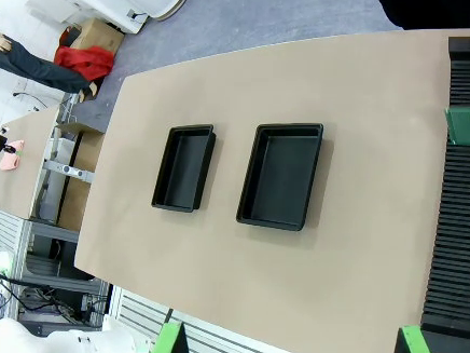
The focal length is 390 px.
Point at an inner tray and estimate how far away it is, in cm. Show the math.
Pixel: (185, 161)
Edges: (174, 209), (194, 126)
Span in pixels = sqrt((194 - 174)**2 + (209 - 126)**2) = 85 px
Real span ~ 18.8 cm
Depth = focal length * real span / span in pixels = 390 * 18.8 / 85 = 86.3 cm
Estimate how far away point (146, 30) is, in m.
2.69
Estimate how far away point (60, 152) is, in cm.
223.3
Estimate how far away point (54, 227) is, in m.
1.80
